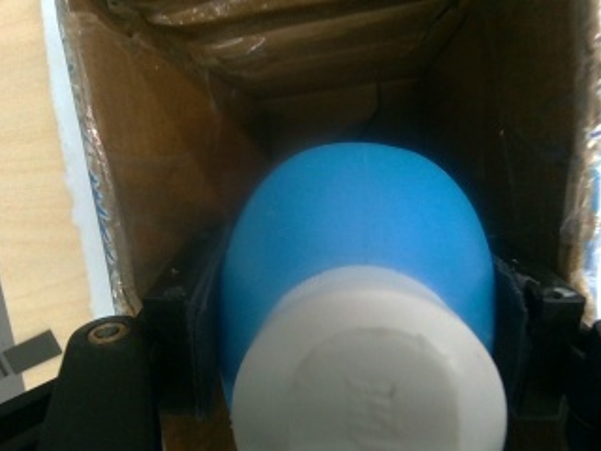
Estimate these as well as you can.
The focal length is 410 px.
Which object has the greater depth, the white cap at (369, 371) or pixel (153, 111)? pixel (153, 111)
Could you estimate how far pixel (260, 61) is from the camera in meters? 0.161
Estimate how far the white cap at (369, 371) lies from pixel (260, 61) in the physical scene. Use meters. 0.138
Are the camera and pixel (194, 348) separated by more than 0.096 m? No
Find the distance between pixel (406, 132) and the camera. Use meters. 0.234
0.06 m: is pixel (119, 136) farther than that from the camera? Yes
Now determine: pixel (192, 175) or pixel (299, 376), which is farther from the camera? pixel (192, 175)
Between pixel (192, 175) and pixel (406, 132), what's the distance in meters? 0.145
